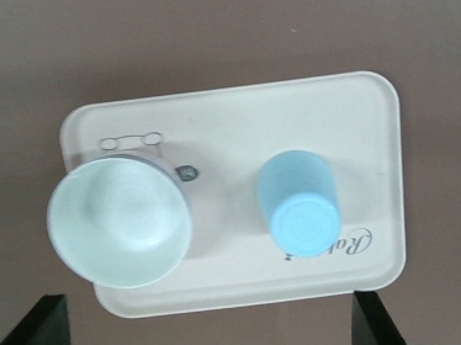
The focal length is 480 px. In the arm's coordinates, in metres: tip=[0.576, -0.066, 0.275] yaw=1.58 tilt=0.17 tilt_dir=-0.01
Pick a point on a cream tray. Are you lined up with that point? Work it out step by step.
Cream tray: pixel (215, 116)
Going straight down, the gripper lands at: (231, 109)
Offset right in the image ≈ -0.015 m
Offset up in the image ≈ -0.006 m
Image right, in the arm's axes = (cos(yaw), sin(yaw)) = (cos(1.58), sin(1.58)) = (-0.009, 1.000)
Image up, in the arm's axes = (-sin(yaw), cos(yaw)) = (-1.000, -0.009)
Move = offset right · image right + offset up · image up = -0.015 · (-0.009, 1.000) + (-0.006) · (-1.000, -0.009) = (0.006, -0.015) m
New position = tip + move = (0.576, -0.066) + (0.006, -0.015) = (0.582, -0.081) m
Distance to move = √(0.006² + (-0.015)²) = 0.016 m
Lined up (within 0.02 m)? 0.016 < 0.02, so yes
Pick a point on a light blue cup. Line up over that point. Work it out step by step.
Light blue cup: pixel (298, 202)
Going straight down, the gripper lands at: (231, 109)
Offset right in the image ≈ 0.052 m
Offset up in the image ≈ -0.053 m
Image right, in the arm's axes = (cos(yaw), sin(yaw)) = (cos(1.58), sin(1.58)) = (-0.009, 1.000)
Image up, in the arm's axes = (-sin(yaw), cos(yaw)) = (-1.000, -0.009)
Move = offset right · image right + offset up · image up = 0.052 · (-0.009, 1.000) + (-0.053) · (-1.000, -0.009) = (0.053, 0.052) m
New position = tip + move = (0.576, -0.066) + (0.053, 0.052) = (0.629, -0.014) m
Distance to move = √(0.053² + 0.052²) = 0.074 m
Lined up before moving (within 0.02 m)? 0.074 ≥ 0.02, so no
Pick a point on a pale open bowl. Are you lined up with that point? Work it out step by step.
Pale open bowl: pixel (118, 222)
Going straight down, the gripper lands at: (231, 109)
Offset right in the image ≈ -0.107 m
Offset up in the image ≈ -0.100 m
Image right, in the arm's axes = (cos(yaw), sin(yaw)) = (cos(1.58), sin(1.58)) = (-0.009, 1.000)
Image up, in the arm's axes = (-sin(yaw), cos(yaw)) = (-1.000, -0.009)
Move = offset right · image right + offset up · image up = -0.107 · (-0.009, 1.000) + (-0.100) · (-1.000, -0.009) = (0.101, -0.106) m
New position = tip + move = (0.576, -0.066) + (0.101, -0.106) = (0.677, -0.172) m
Distance to move = √(0.101² + (-0.106)²) = 0.146 m
Lined up (within 0.02 m)? 0.146 ≥ 0.02, so no
